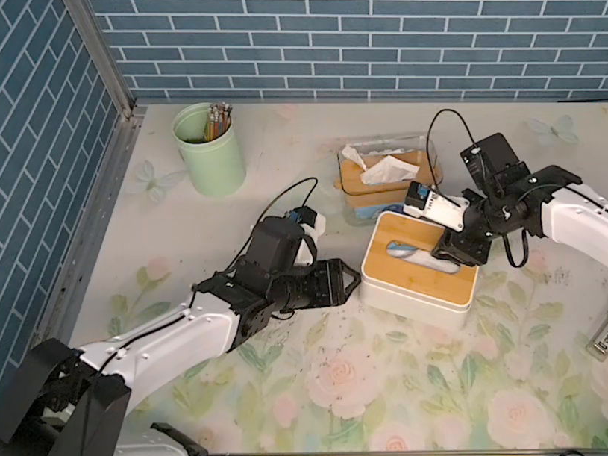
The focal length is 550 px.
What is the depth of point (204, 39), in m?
1.135
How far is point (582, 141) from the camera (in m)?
1.172
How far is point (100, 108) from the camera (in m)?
1.177
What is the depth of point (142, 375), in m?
0.482
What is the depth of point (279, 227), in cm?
70.7
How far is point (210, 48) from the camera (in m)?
1.160
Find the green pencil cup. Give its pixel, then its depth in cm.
(215, 166), 98.3 cm
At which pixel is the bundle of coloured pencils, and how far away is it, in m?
(218, 116), 0.960 m
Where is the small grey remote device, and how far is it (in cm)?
(605, 341), 86.0 cm
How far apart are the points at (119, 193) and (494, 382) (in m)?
0.771
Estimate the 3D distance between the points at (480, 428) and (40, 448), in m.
0.594
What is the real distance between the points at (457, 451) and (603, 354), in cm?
27.6
